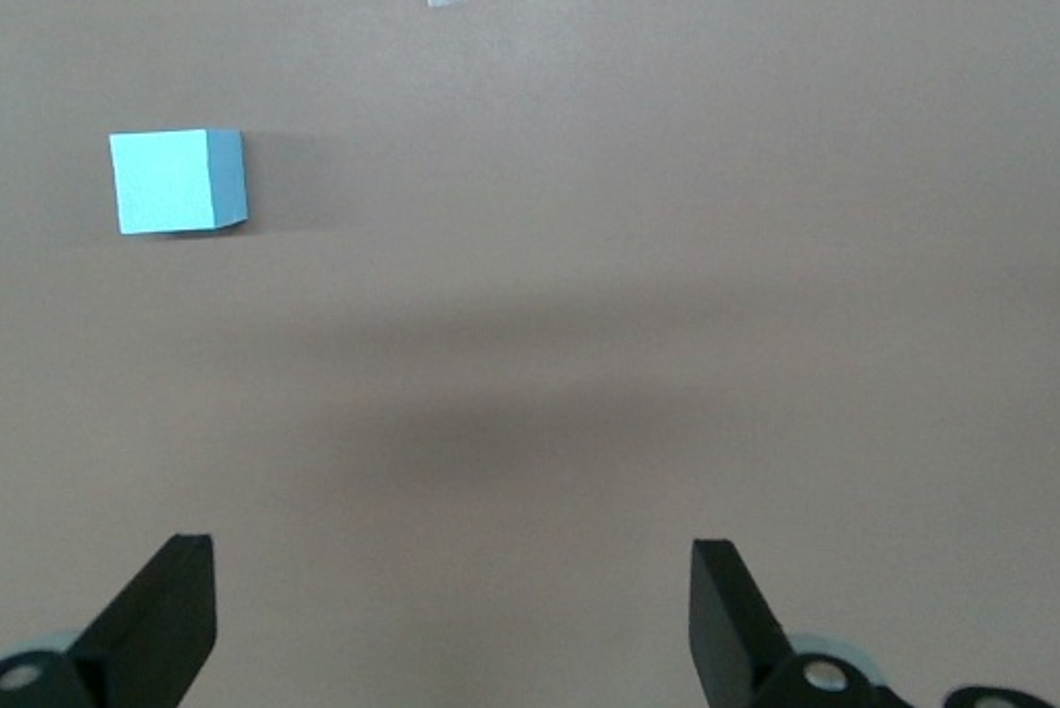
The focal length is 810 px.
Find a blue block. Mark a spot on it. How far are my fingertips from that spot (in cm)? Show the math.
Where the fingertips would meet: pixel (456, 555), depth ≈ 16.4 cm
Blue block: pixel (182, 176), depth ≈ 48.4 cm
Ahead = object depth - fingertip depth = 48.4 - 16.4 = 32.0 cm
Right of the fingertips ≈ -18.5 cm
Down from the fingertips ≈ -10.6 cm
Straight-line distance = √(ahead² + right² + down²) = √(32.0² + (-18.5)² + (-10.6)²) = 38.5 cm
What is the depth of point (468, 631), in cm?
59.4
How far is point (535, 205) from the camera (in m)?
0.55
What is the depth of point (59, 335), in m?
0.56
